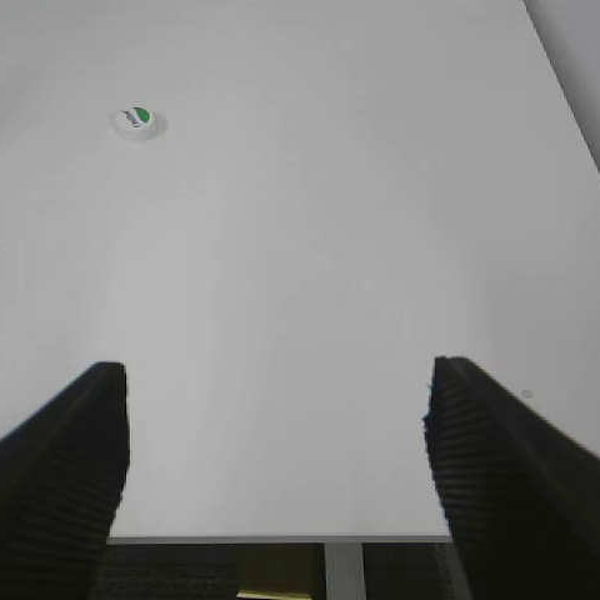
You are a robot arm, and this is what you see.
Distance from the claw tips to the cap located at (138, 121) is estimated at 0.409 meters.
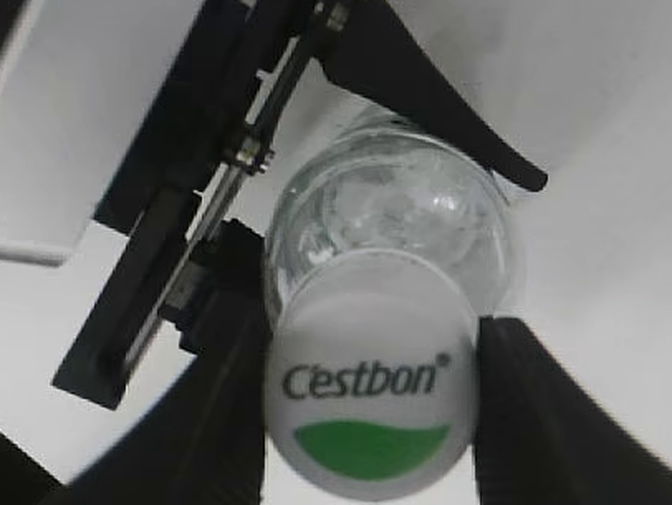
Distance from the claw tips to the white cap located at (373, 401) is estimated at 0.013 meters.
